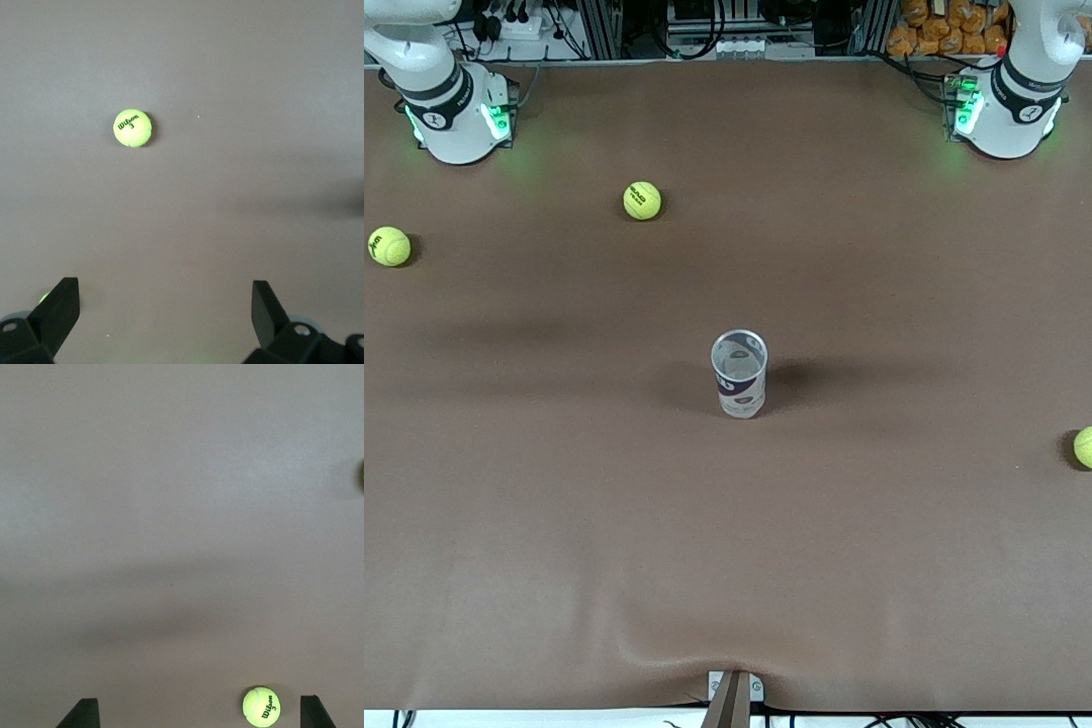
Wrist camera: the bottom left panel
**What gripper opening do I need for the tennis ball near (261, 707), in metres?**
It measures about 0.068 metres.

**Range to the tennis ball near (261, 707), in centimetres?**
Its depth is about 60.0 centimetres.

